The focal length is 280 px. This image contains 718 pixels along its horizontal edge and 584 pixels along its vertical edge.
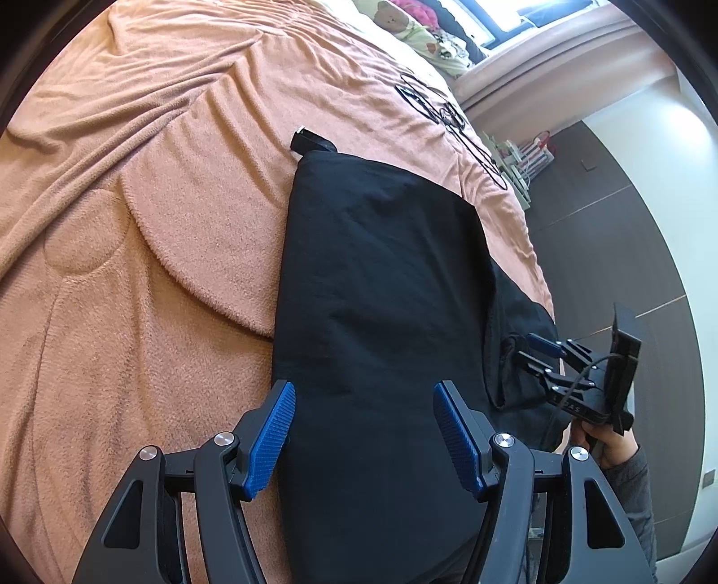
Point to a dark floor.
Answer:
(605,202)

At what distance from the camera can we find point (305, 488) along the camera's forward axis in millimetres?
115

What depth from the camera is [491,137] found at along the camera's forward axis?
1315 millimetres

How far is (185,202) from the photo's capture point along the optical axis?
0.14m

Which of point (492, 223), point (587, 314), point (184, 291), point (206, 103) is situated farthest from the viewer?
point (587, 314)

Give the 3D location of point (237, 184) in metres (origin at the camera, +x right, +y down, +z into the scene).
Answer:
(-0.086, -0.089, 0.165)

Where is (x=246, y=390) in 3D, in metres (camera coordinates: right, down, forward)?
(-0.061, 0.042, 0.133)

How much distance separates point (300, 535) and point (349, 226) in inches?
7.64

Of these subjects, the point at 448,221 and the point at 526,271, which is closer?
the point at 448,221

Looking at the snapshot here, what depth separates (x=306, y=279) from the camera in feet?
0.53

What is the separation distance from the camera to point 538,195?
134.4 centimetres

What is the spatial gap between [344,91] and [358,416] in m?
0.40

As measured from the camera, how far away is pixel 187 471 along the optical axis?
0.06 m

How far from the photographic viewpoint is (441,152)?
1.335ft

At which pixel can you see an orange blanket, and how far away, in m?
(157,202), 0.121 m

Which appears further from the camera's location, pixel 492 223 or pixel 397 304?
pixel 492 223

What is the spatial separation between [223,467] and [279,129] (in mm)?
259

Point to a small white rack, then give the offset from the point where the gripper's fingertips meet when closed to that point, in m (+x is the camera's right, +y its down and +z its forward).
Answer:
(520, 157), offset (0.937, -0.939, 1.116)

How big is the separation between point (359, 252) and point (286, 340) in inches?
3.09

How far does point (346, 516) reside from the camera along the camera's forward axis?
116 millimetres
